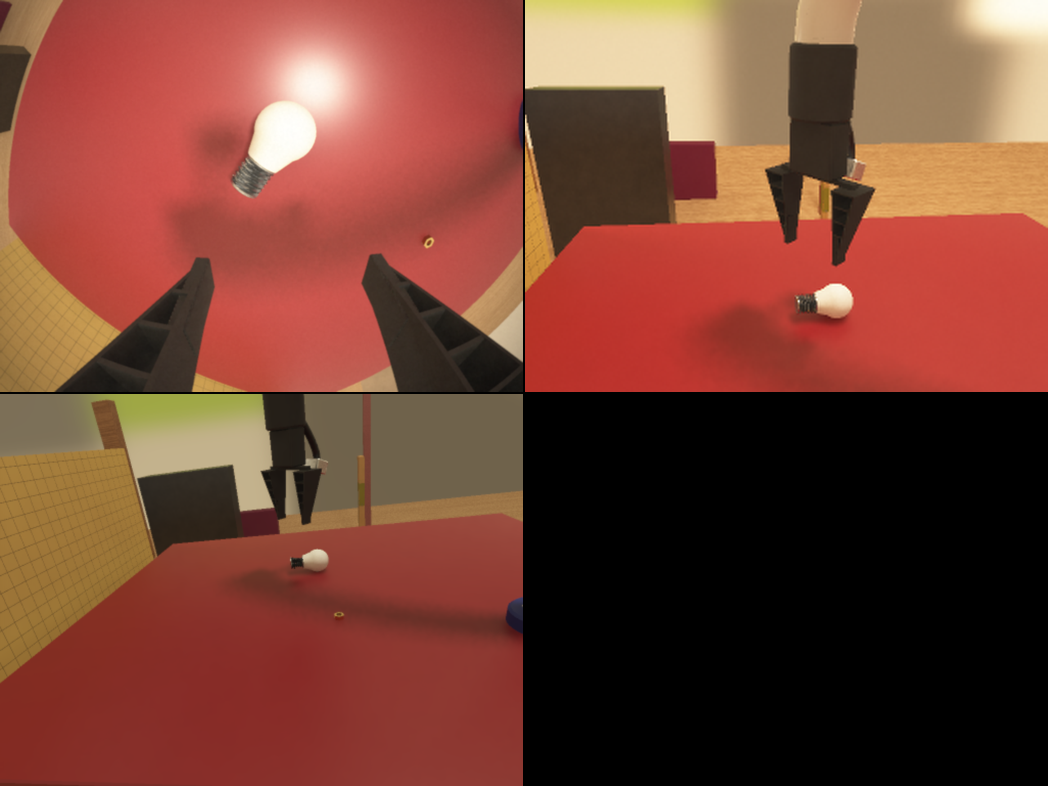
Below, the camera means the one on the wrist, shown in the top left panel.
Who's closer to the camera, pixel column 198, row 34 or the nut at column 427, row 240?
Pixel column 198, row 34
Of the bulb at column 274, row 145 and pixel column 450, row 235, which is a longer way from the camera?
Pixel column 450, row 235
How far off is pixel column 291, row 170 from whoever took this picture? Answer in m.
Approximately 0.192 meters
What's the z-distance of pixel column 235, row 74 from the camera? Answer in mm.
Approximately 164 millimeters
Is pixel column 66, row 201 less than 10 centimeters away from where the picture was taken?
No
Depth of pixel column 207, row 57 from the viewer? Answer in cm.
Approximately 15.9 centimeters
